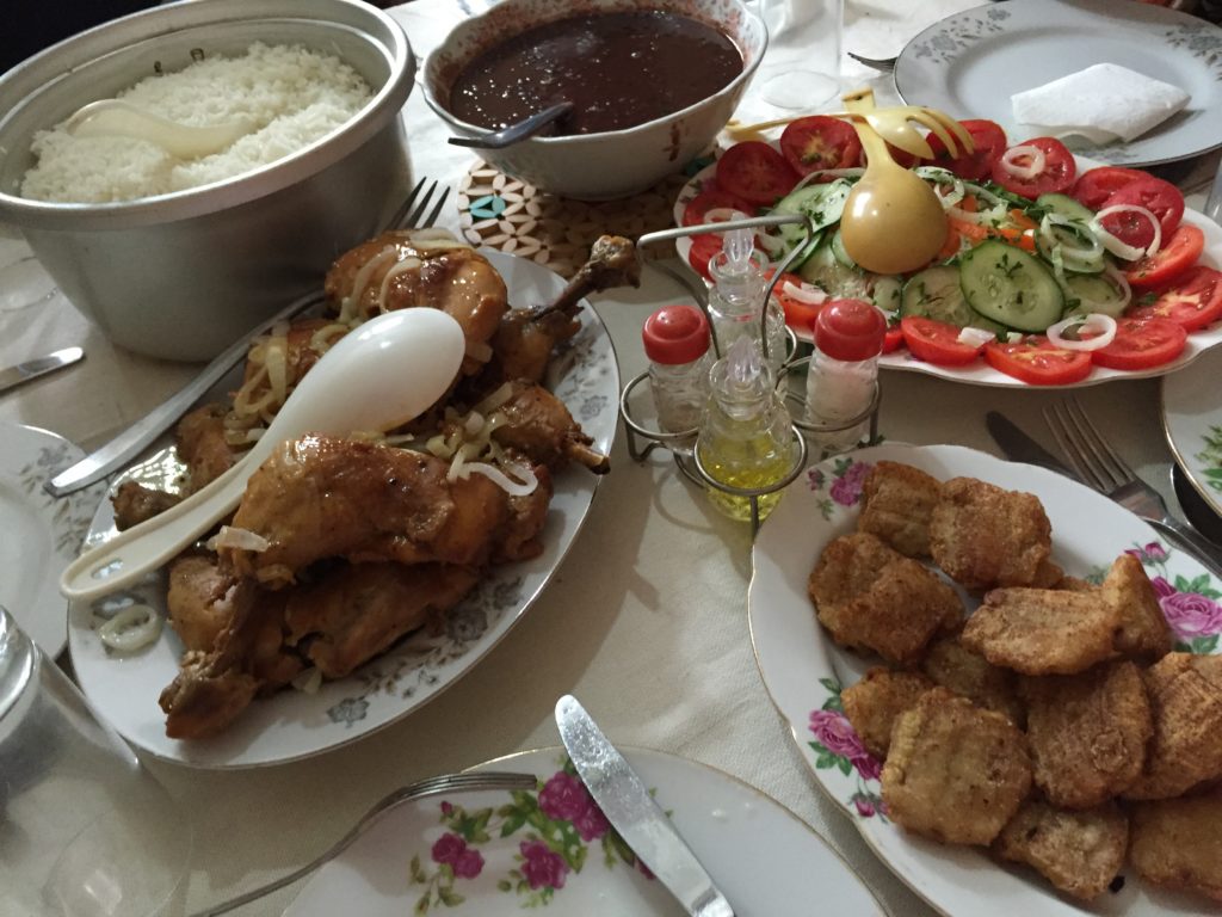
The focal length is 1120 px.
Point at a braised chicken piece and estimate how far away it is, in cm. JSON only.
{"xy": [366, 509], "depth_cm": 47.1}
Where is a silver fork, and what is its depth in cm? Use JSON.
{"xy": [222, 365], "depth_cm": 59.6}
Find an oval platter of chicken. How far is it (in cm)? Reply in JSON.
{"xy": [362, 518], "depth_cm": 47.1}
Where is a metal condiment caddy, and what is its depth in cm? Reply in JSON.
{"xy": [785, 368], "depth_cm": 56.8}
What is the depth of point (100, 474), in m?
0.550
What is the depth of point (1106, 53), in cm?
77.7
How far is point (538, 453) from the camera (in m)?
0.524
